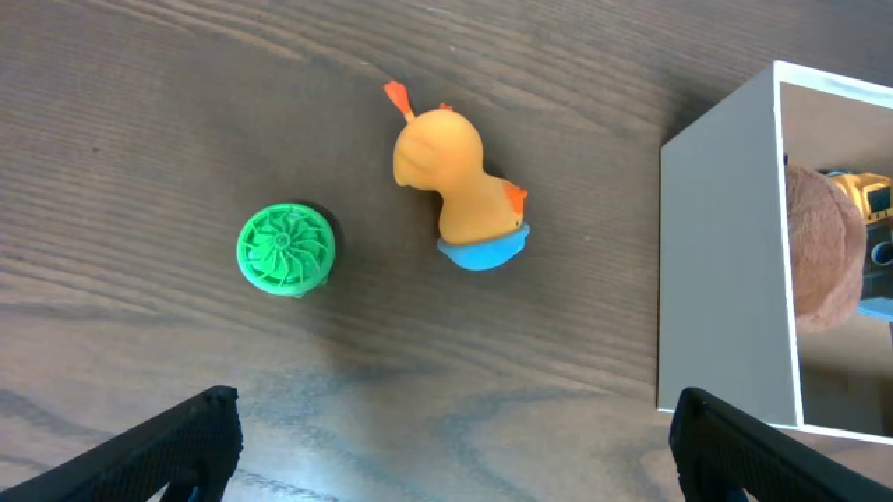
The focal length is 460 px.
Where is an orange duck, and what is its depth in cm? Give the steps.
Location: (458, 188)
Edges: (406, 124), (512, 257)
Span in the image = √((512 - 406)² + (257 - 124)²) = 170 px
Physical span ≈ 9.6 cm
Distance = focal length · physical span / span in the image = 460 · 9.6 / 170 = 26.0 cm
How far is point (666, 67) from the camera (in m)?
0.353
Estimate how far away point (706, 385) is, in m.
0.243
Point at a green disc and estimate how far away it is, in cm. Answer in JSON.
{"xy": [286, 251], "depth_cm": 24.2}
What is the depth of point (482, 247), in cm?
25.0
